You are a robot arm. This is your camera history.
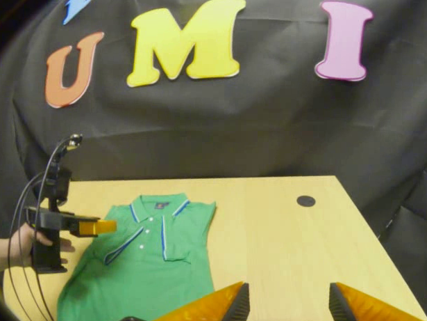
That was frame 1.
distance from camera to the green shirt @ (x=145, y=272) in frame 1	396 millimetres.
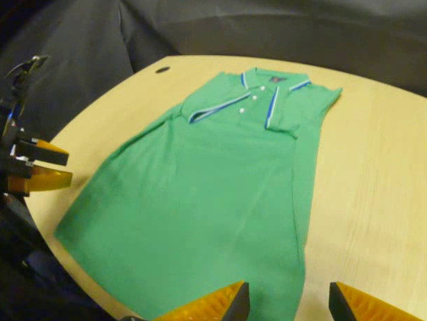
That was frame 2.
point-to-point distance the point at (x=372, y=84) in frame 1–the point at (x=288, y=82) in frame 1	260 millimetres.
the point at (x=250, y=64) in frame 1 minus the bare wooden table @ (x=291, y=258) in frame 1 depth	194 millimetres.
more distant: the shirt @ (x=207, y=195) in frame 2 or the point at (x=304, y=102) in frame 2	The point at (x=304, y=102) in frame 2.
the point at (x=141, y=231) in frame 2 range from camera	291 millimetres.
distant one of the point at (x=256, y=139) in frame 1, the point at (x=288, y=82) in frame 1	The point at (x=256, y=139) in frame 1.
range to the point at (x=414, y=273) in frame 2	143 millimetres.
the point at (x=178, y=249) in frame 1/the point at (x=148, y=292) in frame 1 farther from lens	The point at (x=178, y=249) in frame 1.
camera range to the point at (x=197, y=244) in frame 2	257 millimetres.
